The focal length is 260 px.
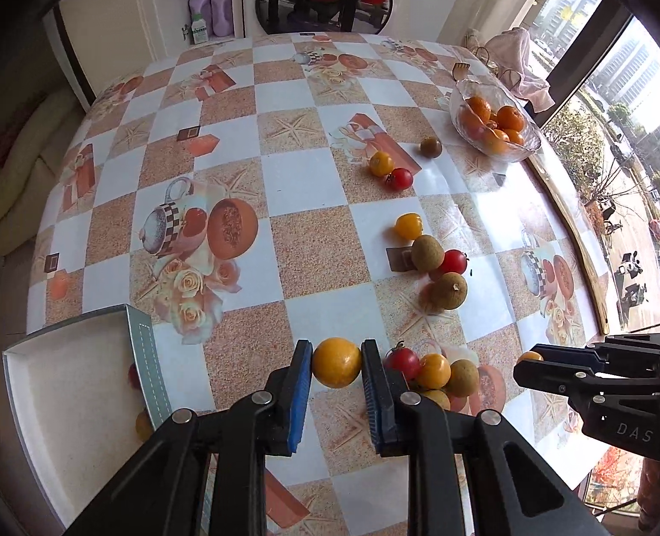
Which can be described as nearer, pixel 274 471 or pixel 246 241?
pixel 274 471

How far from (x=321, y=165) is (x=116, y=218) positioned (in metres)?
0.200

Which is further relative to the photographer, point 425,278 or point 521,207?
point 521,207

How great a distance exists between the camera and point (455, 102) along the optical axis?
23.6 centimetres

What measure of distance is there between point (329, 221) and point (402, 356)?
113 mm

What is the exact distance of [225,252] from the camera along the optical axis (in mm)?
187

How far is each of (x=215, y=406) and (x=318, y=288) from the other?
0.111 m

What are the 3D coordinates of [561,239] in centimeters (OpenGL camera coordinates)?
(28.7, 4.0, -23.4)

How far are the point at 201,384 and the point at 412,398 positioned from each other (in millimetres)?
146

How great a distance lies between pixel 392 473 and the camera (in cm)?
14.5

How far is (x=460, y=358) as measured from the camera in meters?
0.178

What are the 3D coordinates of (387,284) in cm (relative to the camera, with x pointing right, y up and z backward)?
(4.2, -1.2, -19.1)

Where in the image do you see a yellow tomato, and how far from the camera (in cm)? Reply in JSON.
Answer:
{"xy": [336, 362], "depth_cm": 10.3}

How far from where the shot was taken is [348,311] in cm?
18.2

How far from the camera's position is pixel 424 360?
161 mm

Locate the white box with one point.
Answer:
(77,399)

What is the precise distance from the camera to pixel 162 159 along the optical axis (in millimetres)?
211

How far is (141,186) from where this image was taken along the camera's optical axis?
7.84 inches

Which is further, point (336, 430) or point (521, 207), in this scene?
point (521, 207)
